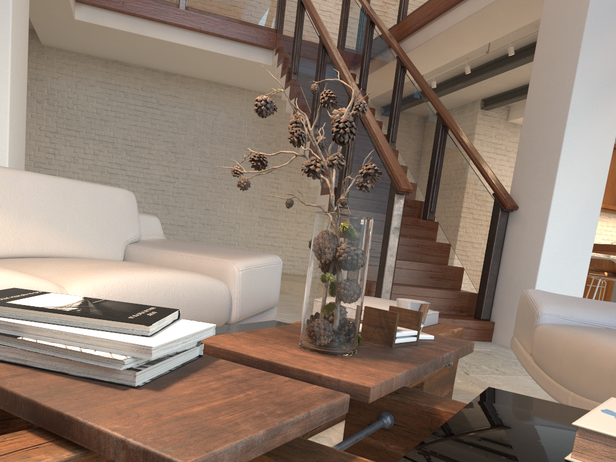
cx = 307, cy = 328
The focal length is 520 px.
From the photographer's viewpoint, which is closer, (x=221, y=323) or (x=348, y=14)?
(x=221, y=323)

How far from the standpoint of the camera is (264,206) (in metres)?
8.82

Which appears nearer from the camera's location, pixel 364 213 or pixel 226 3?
pixel 364 213

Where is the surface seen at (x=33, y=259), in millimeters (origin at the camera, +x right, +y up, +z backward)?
(-1020, 257, -1952)

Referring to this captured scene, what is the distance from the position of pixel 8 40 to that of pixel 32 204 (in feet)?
2.92

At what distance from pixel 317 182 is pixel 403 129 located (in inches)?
46.6

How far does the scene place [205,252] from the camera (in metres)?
2.43

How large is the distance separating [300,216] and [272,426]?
8.68m

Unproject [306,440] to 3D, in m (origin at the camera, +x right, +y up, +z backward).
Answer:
(0.00, -0.17, -0.80)

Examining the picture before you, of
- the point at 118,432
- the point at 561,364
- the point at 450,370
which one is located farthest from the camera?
the point at 450,370

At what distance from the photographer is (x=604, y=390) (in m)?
1.46

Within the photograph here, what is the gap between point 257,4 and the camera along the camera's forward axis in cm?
685

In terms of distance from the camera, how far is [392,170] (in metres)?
3.68

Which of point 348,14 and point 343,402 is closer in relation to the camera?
point 343,402

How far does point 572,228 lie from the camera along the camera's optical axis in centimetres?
369

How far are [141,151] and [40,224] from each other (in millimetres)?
6439

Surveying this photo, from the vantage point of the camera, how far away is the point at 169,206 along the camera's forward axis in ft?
27.3

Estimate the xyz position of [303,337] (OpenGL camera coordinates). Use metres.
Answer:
(-0.01, -0.02, -1.05)

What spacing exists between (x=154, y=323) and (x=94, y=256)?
1828 mm

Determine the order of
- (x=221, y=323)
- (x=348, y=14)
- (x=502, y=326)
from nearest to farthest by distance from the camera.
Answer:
(x=221, y=323) → (x=502, y=326) → (x=348, y=14)

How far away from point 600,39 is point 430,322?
2856 millimetres

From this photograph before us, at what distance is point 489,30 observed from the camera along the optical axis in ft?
17.1

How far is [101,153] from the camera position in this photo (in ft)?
25.8
